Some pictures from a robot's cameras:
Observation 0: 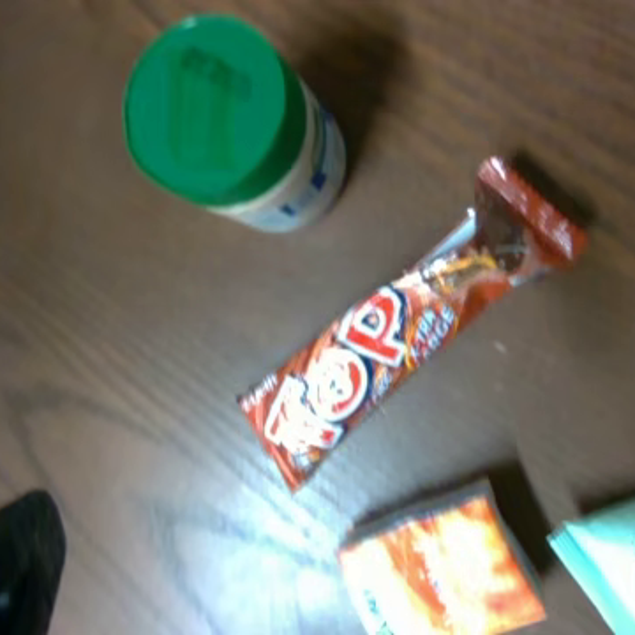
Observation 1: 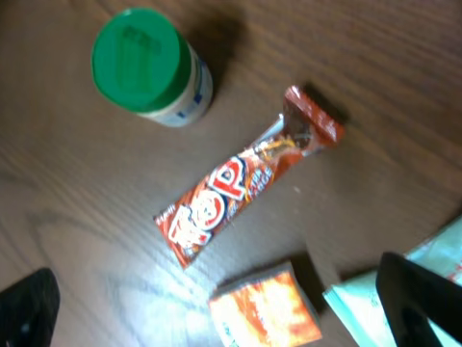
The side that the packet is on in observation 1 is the right.
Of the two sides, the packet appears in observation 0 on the right.
